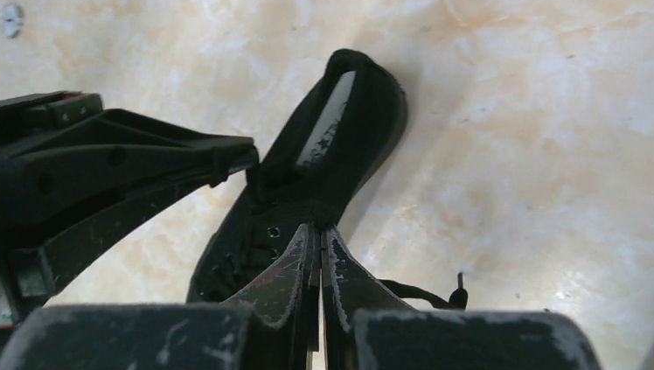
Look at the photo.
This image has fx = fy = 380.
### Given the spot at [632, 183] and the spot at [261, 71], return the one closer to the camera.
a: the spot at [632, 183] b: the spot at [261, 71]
a

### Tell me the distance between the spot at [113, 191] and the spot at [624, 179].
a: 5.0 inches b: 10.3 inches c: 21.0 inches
b

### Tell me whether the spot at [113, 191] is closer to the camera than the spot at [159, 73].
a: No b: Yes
b

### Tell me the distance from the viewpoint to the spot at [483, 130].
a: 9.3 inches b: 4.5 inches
a

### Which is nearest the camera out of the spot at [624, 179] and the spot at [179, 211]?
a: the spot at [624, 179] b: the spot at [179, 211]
a

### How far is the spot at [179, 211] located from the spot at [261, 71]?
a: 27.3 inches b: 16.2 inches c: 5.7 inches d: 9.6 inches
c

